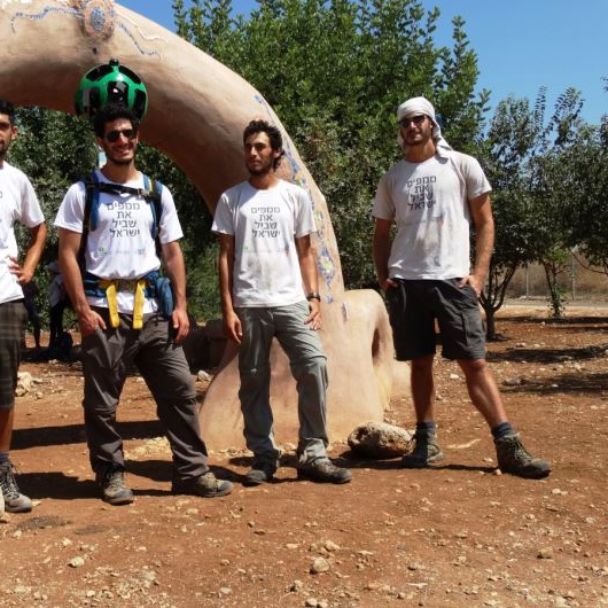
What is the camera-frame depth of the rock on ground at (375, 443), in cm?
512.5
